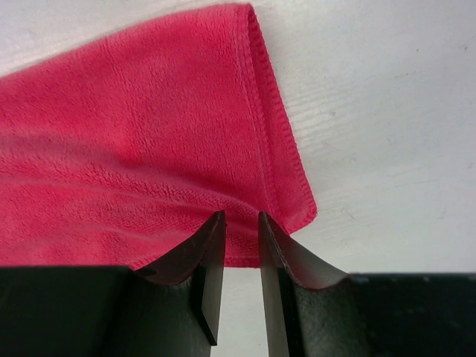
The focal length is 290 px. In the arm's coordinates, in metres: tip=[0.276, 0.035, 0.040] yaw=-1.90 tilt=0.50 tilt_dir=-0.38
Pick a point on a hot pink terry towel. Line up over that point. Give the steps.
Hot pink terry towel: pixel (152, 128)
Spot straight below the gripper: (240, 199)
Error right in the image ≈ -0.046 m
Error up in the image ≈ 0.041 m
Image right, in the arm's axes = (cos(yaw), sin(yaw)) = (cos(-1.90), sin(-1.90)) = (-0.323, -0.946)
Image up, in the arm's axes = (-sin(yaw), cos(yaw)) = (0.946, -0.323)
Move = error right × image right + error up × image up = -0.046 × (-0.323, -0.946) + 0.041 × (0.946, -0.323) = (0.054, 0.030) m
Goal = tip + move = (0.276, 0.035) + (0.054, 0.030) = (0.330, 0.065) m
Distance to move = √(0.054² + 0.030²) = 0.062 m
Lined up to begin with (within 0.02 m)? 0.062 ≥ 0.02, so no
